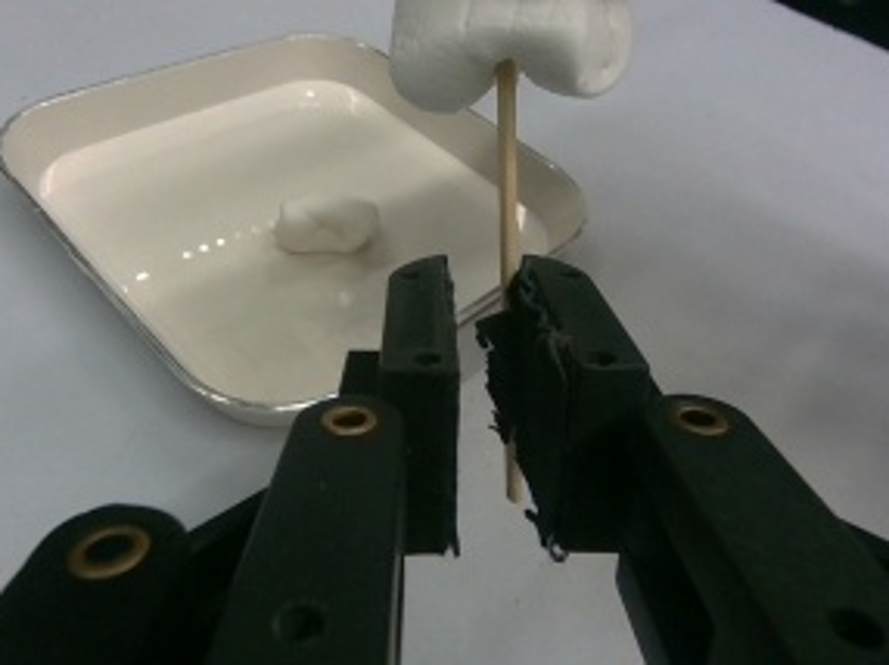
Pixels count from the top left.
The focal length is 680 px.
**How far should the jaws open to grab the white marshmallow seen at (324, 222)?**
1.8 centimeters

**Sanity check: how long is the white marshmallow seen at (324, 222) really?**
3.3 centimeters

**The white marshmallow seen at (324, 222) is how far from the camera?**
21.2 centimeters

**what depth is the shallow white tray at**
23.7 centimeters

